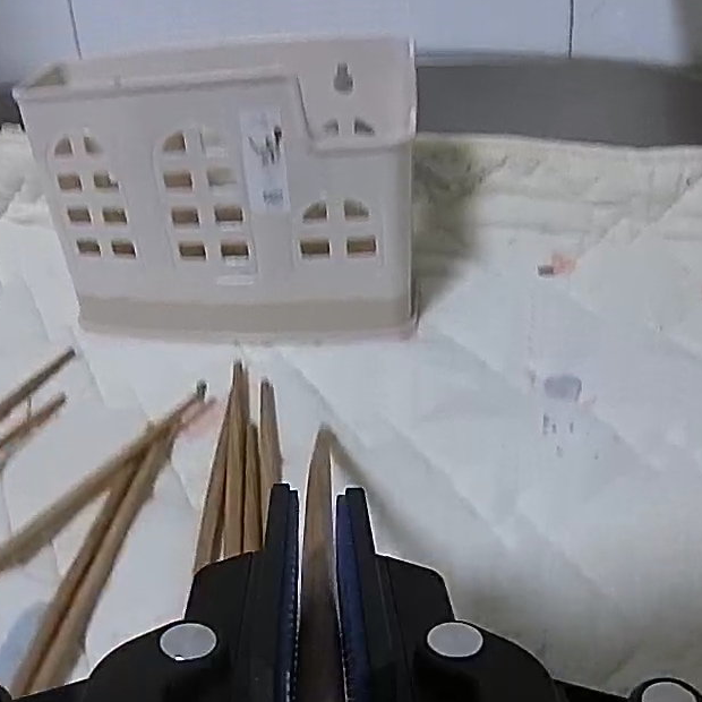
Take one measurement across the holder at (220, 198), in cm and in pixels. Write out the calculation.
True size ≈ 15.6 cm
Opposite edges: (215, 45), (226, 339)
Apparent size = sqrt((226 - 215)^2 + (339 - 45)^2) = 294 px
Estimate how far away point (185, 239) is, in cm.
33.7
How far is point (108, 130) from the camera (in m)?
0.308
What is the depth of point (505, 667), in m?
0.074
